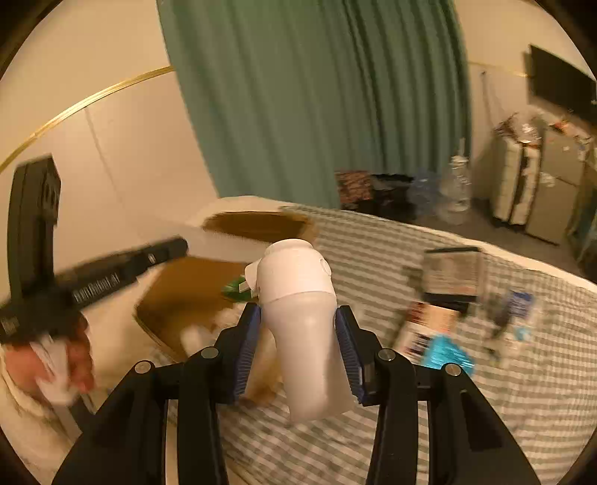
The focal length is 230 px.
<question>Given 14 cm, is point (163, 376) nearer the camera than that? Answer in JSON.</question>
<answer>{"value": true}</answer>
<question>What's the depth to point (194, 363), in cm? Answer in JSON.</question>
<answer>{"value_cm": 6.6}</answer>
<question>what is distance of point (330, 110) to the camera
Report lengths in cm. Answer in JSON.</question>
<answer>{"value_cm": 129.8}</answer>
<question>Is distance camera to point (145, 419) smaller than 3 cm? Answer in JSON.</question>
<answer>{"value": false}</answer>
<question>Along the viewing direction, how far away is point (385, 184), in cm? Answer in JSON.</question>
<answer>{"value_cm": 173.5}</answer>
